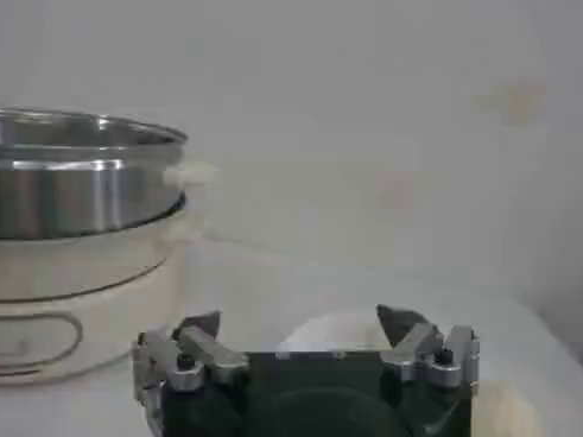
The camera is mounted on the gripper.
1. Range to the surface at column 242, row 177 in m? Answer in JSON.
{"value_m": 0.706}
2. Range to the surface at column 444, row 248 in m? Answer in JSON.
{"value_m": 0.684}
3. Range to the surface at column 571, row 51 in m? Answer in JSON.
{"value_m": 0.576}
